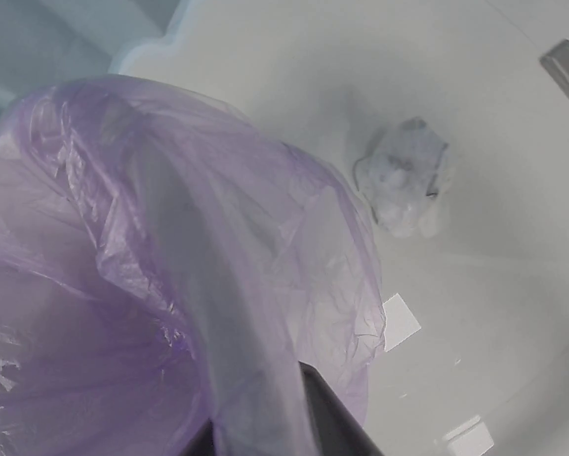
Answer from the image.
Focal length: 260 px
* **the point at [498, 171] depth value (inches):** 10
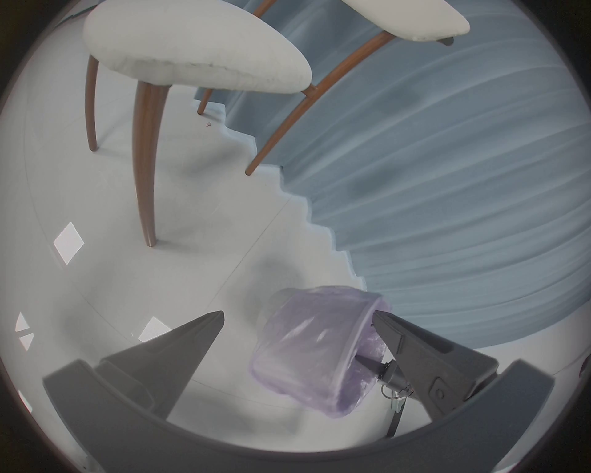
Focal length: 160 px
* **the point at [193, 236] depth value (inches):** 16
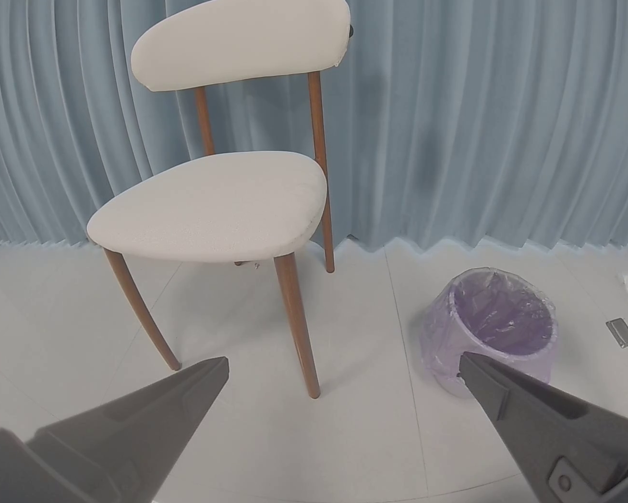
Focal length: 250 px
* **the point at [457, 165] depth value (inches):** 28
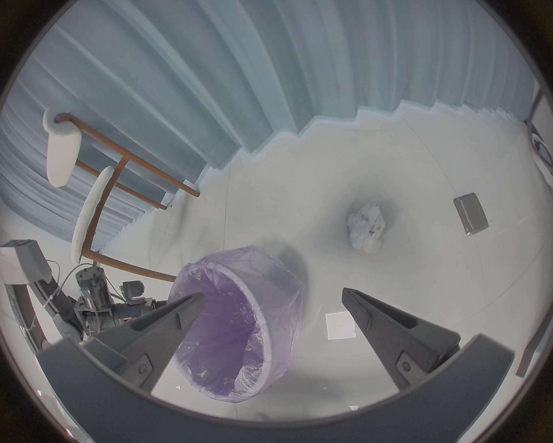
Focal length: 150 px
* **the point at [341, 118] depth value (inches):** 19
